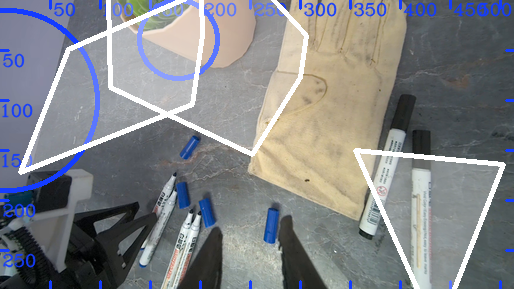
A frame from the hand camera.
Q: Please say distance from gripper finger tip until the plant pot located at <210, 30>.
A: 18.7 cm.
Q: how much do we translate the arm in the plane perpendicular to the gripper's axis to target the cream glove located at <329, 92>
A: 9.2 cm right and 1.6 cm up.
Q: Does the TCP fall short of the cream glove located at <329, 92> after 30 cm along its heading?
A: No.
